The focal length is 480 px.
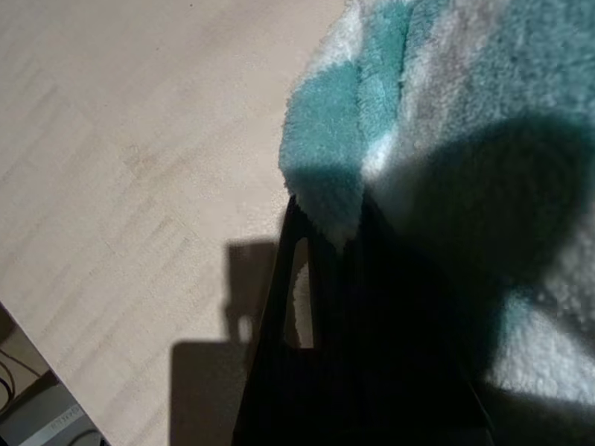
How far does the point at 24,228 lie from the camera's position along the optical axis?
17.9 centimetres

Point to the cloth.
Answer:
(526, 101)

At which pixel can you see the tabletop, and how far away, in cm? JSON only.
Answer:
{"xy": [80, 138], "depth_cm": 17.8}

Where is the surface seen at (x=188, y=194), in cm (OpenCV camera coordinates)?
(-3.9, -1.0, 16.9)

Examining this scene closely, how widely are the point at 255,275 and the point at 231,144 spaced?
0.152ft

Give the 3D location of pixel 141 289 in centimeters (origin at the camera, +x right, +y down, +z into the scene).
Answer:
(-5.5, 2.3, 17.0)

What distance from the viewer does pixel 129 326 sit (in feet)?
0.556

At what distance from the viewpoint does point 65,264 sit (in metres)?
0.175

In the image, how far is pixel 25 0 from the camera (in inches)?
7.33

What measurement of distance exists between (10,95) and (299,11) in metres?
0.116

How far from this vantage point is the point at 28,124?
0.182 meters

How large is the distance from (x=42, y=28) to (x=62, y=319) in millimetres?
112

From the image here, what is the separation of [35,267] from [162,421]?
0.242 ft

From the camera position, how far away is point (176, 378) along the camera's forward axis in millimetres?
165

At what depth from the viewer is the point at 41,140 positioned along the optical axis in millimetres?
181

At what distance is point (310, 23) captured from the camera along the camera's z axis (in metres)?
0.166
